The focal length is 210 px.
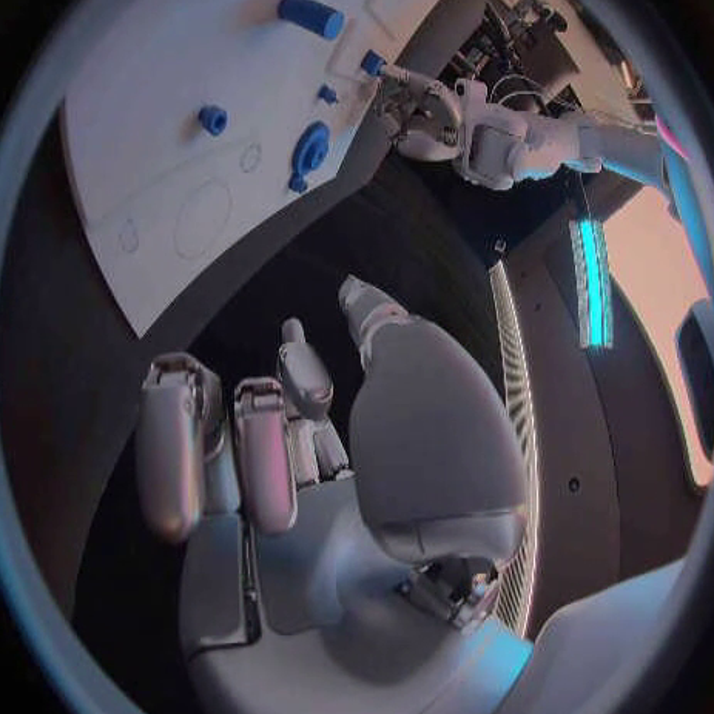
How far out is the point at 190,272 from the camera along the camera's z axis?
165 mm

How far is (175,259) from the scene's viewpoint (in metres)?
0.13

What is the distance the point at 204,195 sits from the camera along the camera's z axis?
12.4 centimetres

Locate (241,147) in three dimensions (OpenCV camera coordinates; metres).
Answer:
(-0.097, -0.141, 0.124)

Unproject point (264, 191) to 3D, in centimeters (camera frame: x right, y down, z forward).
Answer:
(-10.9, -15.7, 20.2)

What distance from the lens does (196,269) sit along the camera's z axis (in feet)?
0.57

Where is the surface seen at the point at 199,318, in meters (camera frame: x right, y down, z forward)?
(-0.220, -0.043, 0.240)

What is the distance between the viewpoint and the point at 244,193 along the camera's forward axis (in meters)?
0.17

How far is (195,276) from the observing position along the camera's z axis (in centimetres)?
17.6

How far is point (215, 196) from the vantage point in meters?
0.14

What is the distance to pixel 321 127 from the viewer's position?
0.609 feet

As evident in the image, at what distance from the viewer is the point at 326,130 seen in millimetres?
195
